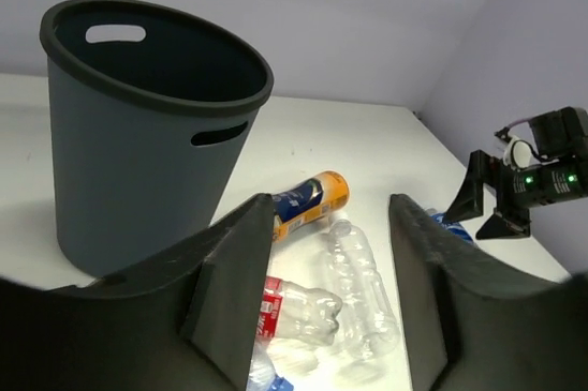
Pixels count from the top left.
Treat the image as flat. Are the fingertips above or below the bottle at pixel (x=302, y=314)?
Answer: Above
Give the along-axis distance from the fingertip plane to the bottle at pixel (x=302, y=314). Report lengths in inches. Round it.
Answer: 3 in
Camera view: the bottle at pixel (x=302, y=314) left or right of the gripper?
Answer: Left
